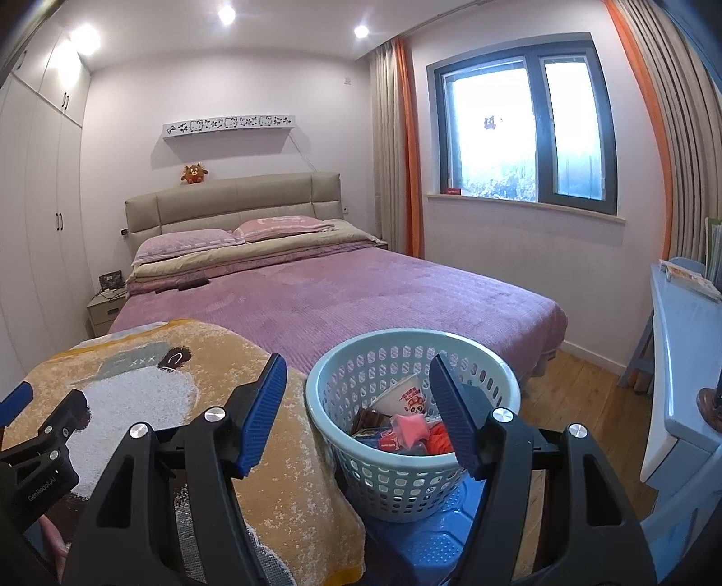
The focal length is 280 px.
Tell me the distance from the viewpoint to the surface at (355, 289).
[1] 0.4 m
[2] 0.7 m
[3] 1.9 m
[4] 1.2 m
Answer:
4
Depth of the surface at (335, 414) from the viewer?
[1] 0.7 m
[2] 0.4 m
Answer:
2
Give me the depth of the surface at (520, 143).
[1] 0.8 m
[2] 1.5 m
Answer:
2
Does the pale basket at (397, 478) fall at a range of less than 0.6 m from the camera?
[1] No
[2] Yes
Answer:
2
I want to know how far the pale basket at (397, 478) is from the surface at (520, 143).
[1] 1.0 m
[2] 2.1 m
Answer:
2
